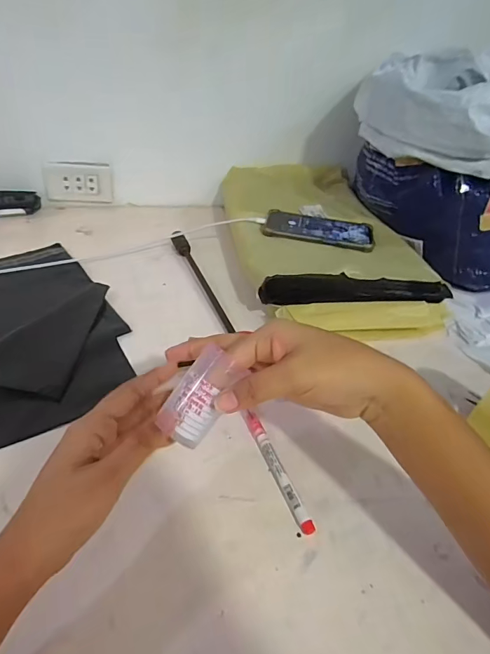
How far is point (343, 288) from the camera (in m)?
0.50
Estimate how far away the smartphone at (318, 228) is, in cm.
61.5
